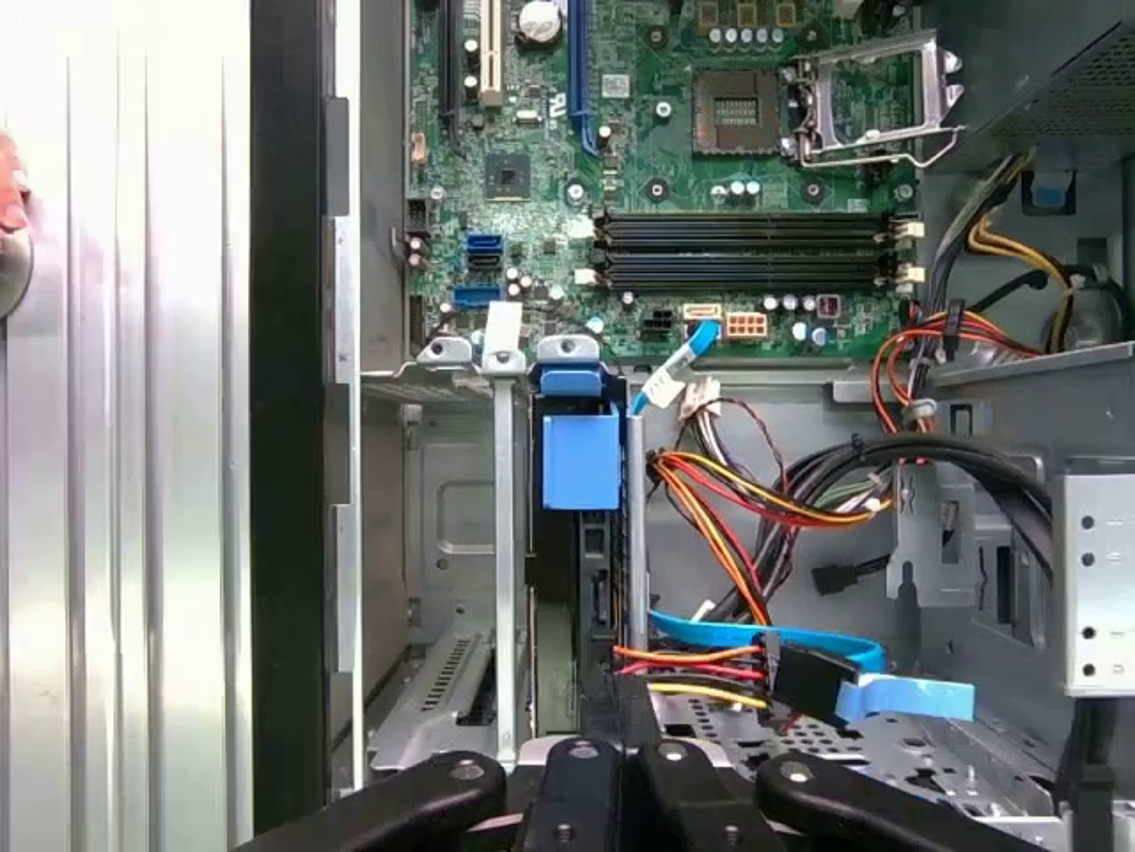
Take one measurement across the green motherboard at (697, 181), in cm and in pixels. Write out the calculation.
Physical size ≈ 24.4 cm
Opposite edges: (410, 181), (915, 181)
Size in the image = 915 − 410 = 505 px
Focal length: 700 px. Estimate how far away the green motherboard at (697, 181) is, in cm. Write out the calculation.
Depth = focal length × physical size ÷ size in the image = 700 × 24.4 ÷ 505 = 33.8 cm
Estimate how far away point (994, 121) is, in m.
0.292
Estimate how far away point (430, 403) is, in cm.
34.8
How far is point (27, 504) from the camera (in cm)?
35.5
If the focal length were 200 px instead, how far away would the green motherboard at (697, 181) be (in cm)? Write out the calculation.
Depth = focal length × physical size ÷ size in the image = 200 × 24.4 ÷ 505 = 9.7 cm
